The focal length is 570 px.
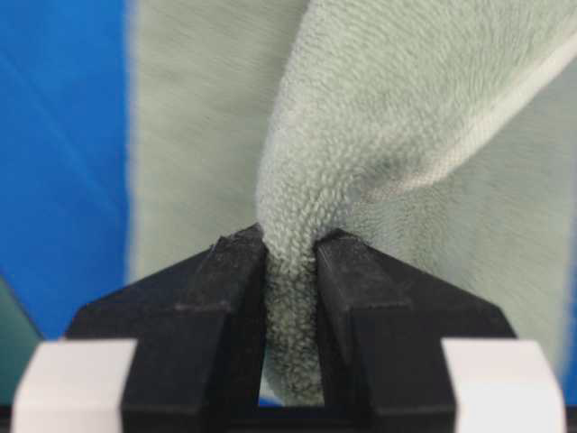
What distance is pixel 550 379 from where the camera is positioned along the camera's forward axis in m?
0.091

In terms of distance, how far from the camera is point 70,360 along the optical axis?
0.301 feet

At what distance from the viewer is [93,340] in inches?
3.86

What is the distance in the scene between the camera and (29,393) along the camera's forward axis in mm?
88

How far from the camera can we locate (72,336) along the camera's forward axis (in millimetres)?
102

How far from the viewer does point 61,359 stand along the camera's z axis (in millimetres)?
94

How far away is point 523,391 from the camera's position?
0.093 m

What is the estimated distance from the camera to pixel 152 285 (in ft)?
0.392
